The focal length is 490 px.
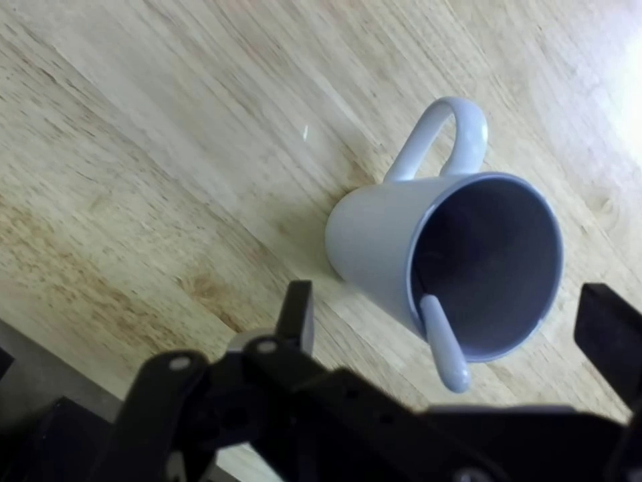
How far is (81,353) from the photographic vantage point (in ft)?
0.938

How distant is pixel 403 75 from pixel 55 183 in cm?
21.7

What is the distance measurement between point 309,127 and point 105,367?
0.185 metres

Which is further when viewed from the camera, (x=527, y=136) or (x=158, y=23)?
(x=527, y=136)

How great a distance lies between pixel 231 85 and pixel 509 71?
200 millimetres

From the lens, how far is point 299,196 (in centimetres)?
31.2

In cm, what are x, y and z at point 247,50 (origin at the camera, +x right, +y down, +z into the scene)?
(-4.2, -11.1, 29.1)

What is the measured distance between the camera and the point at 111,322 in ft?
0.946

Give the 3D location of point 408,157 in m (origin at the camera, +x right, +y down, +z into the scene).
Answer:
(0.050, -0.047, 0.273)

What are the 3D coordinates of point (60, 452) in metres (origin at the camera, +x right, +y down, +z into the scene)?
(-0.415, 0.338, 0.816)

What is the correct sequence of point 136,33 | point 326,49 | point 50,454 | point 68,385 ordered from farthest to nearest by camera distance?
point 68,385, point 50,454, point 326,49, point 136,33

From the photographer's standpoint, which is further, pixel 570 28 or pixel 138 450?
pixel 570 28

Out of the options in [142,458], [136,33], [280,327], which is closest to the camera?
[142,458]

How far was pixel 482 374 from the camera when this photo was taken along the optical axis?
0.376 metres

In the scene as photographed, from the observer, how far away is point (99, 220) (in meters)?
0.279

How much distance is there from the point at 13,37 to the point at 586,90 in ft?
1.244

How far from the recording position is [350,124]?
0.316m

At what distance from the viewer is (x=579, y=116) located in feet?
1.224

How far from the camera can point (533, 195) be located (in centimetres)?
21.2

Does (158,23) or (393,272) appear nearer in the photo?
(393,272)

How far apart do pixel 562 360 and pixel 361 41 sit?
30.2 centimetres

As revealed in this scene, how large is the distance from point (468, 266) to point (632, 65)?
0.251 m

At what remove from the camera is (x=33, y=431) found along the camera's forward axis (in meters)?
0.883
